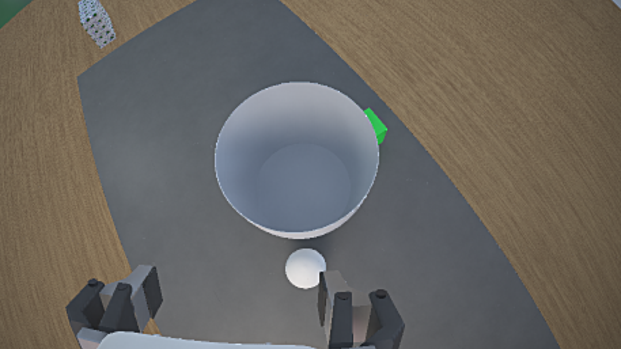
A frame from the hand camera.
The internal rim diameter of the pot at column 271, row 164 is 8.9 in.
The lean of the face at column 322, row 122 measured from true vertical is 10 degrees.
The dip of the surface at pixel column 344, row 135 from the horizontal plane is 80 degrees.
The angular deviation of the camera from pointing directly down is 20 degrees.
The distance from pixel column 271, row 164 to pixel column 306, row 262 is 8.3 in.
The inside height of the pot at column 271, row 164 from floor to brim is 6.5 in.
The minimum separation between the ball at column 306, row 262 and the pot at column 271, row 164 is 0.7 in.
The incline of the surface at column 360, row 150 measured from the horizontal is 82 degrees.
